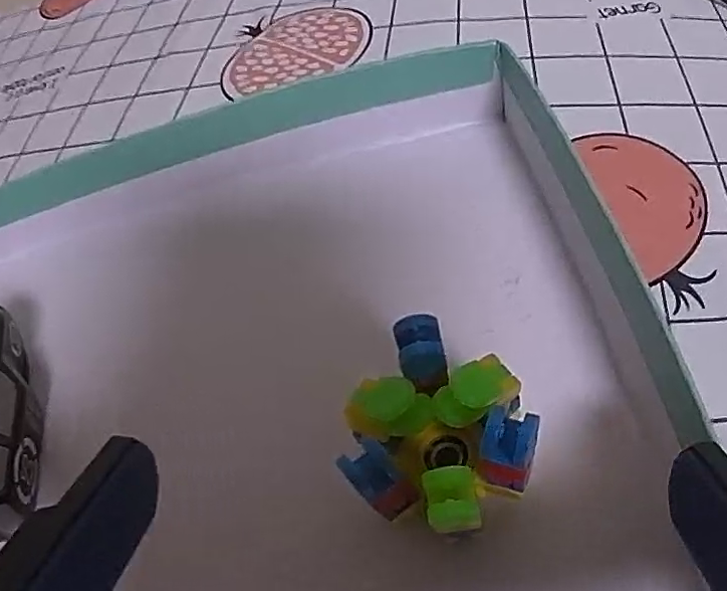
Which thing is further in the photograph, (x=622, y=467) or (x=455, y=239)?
(x=455, y=239)

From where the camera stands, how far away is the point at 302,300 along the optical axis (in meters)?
0.176

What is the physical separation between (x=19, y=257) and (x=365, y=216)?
136 mm

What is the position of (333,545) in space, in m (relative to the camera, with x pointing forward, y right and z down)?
(0.138, -0.008, 0.059)

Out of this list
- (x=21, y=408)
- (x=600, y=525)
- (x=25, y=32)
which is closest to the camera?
(x=600, y=525)

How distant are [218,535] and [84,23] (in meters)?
0.312

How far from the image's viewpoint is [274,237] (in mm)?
191

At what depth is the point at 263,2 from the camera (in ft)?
0.927

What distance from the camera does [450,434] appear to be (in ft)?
0.352

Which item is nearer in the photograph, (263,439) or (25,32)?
(263,439)

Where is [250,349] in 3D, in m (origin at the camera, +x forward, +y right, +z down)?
(0.171, -0.032, 0.015)

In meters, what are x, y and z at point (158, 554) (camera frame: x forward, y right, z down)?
(0.144, -0.054, 0.067)

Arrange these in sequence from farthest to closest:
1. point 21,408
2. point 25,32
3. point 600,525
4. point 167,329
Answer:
1. point 25,32
2. point 167,329
3. point 21,408
4. point 600,525

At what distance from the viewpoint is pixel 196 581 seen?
13.8 cm

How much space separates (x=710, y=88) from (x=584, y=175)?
100 mm

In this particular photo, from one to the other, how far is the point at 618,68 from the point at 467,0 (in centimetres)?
7.9

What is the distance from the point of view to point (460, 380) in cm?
11.2

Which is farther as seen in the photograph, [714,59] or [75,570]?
[714,59]

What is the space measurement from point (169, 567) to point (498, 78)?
6.84 inches

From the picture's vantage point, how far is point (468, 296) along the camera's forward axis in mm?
166

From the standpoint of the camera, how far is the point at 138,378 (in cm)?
17.3

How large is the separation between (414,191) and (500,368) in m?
0.089

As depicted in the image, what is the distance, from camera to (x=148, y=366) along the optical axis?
6.89 inches
